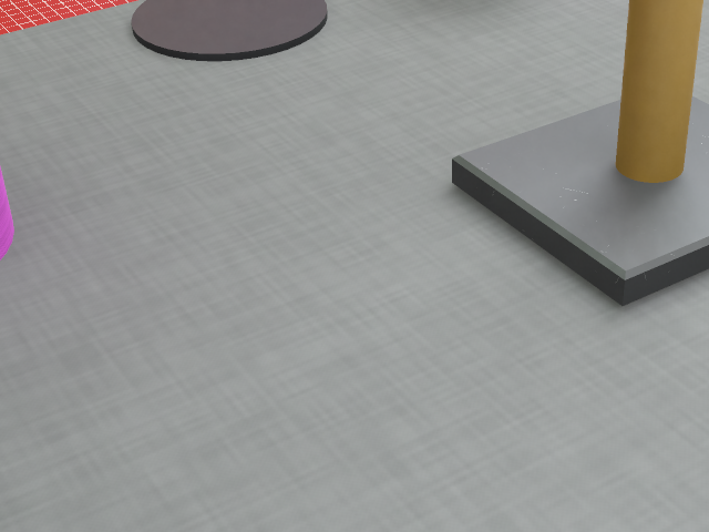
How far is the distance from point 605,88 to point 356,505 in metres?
0.289

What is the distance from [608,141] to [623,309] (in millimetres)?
97

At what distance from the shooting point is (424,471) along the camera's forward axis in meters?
0.379

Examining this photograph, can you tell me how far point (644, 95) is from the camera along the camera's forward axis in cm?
46.6

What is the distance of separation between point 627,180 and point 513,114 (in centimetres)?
9.4

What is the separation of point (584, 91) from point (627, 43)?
0.392 ft

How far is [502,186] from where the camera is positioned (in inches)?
19.16

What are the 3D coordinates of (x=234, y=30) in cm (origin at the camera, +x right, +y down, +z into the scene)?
(-6.1, -12.0, 64.7)

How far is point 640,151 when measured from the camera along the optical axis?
1.569 feet

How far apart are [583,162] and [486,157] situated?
38mm

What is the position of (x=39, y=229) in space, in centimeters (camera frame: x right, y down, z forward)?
(-12.4, -1.4, 50.2)

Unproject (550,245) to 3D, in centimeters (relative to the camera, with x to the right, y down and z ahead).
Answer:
(7.2, -0.8, 46.8)

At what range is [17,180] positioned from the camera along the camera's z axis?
536 mm

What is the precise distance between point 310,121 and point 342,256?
111 mm

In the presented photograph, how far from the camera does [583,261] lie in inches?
17.81

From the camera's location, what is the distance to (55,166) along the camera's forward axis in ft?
1.785

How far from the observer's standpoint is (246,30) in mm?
646

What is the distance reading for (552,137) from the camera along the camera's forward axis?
0.517 meters
